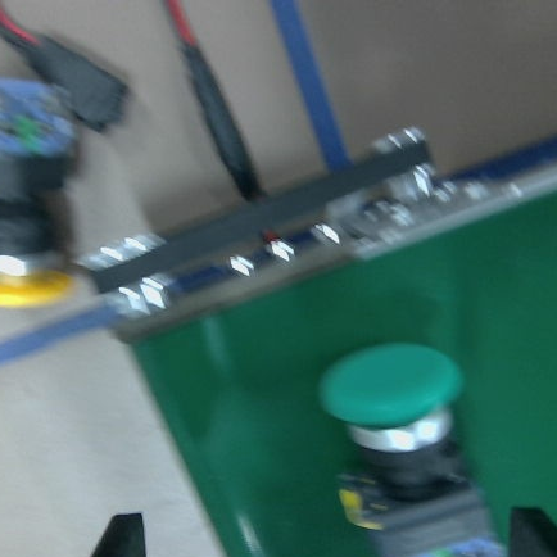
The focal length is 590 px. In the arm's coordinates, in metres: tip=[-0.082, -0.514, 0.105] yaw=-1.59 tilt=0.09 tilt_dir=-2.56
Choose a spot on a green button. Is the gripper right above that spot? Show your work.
Green button: pixel (384, 385)
Where the gripper would land: (308, 462)
Error right in the image: about 0.023 m
Error up in the image: about 0.028 m
Image right, in the arm's axes = (cos(yaw), sin(yaw)) = (cos(-1.59), sin(-1.59)) = (-0.019, -1.000)
Image up, in the arm's axes = (-sin(yaw), cos(yaw)) = (1.000, -0.019)
Move = error right * image right + error up * image up = 0.023 * (-0.019, -1.000) + 0.028 * (1.000, -0.019) = (0.028, -0.024) m
New position = tip + move = (-0.082, -0.514) + (0.028, -0.024) = (-0.054, -0.538) m
Distance to move = sqrt(0.028^2 + (-0.024)^2) = 0.037 m
Lined up (within 0.02 m)? 0.037 >= 0.02, so no
